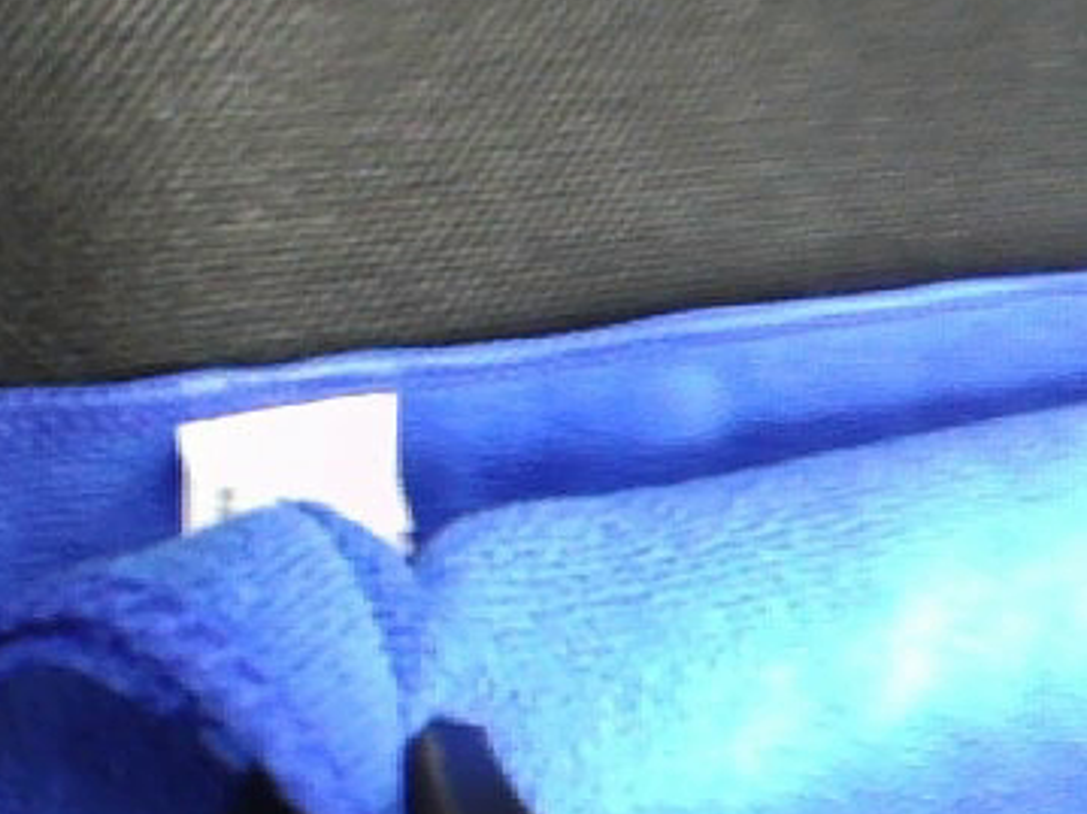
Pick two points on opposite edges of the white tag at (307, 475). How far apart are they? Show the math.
Physical size ≈ 2.6 cm
Opposite edges: (181, 481), (402, 471)
Size in the image = √((402 − 181)² + (481 − 471)²) = 221 px
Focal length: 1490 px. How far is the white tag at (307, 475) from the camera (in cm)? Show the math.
Distance from the camera = focal length × physical size / size in the image = 1490 × 2.6 / 221 = 17.5 cm
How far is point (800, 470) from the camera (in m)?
0.18
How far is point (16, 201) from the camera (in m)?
0.15
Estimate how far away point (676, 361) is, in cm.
18.5
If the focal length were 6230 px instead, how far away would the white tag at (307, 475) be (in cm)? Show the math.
Distance from the camera = focal length × physical size / size in the image = 6230 × 2.6 / 221 = 73.3 cm
